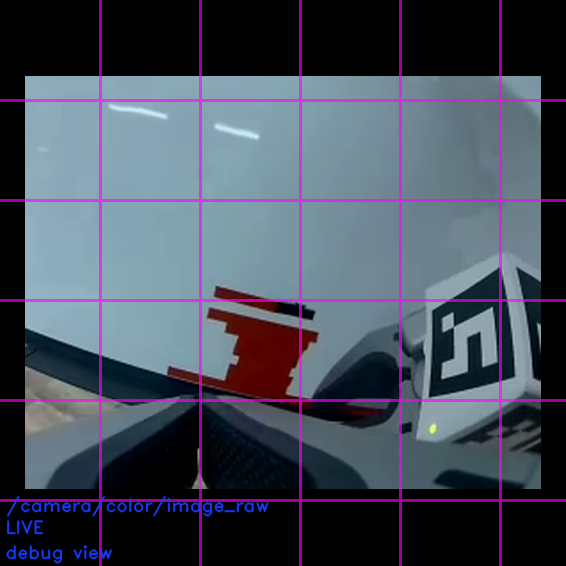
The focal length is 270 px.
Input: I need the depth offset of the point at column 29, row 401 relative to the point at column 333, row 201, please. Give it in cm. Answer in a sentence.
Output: Measured from the camera, the point at column 29, row 401 sits behind the point at column 333, row 201 by 56.9 cm.
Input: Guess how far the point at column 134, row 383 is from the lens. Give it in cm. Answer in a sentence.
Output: The z-distance from the camera to the point at column 134, row 383 is 22.9 cm.
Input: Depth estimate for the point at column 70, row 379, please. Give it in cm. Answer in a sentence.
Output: The point at column 70, row 379 appears at a camera distance of 18.9 cm.
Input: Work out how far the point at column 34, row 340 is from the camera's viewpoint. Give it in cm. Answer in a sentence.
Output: The point at column 34, row 340 has a depth from the camera of 20.4 cm.
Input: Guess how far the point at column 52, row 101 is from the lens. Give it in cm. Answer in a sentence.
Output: Along the camera's viewing axis, the point at column 52, row 101 is 16.1 cm out.
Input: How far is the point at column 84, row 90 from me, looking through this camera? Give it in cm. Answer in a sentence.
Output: The point at column 84, row 90 appears at a camera distance of 16.8 cm.
